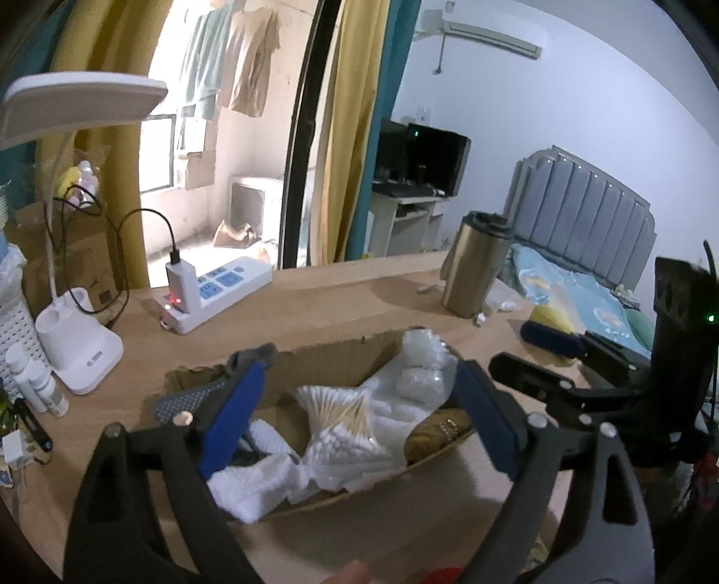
What's the distance to the steel tumbler at (477, 270) from the camera position?
Answer: 39.3 cm
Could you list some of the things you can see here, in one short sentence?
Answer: I can see a desk lamp, a power strip, a cardboard box with cotton swabs, a metal tumbler, curtains, a bed and an air conditioner.
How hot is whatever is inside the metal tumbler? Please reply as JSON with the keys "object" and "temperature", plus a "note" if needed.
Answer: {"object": "metal tumbler", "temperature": null, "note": "The photo can't show how hot the contents are."}
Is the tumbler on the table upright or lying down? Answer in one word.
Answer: Upright
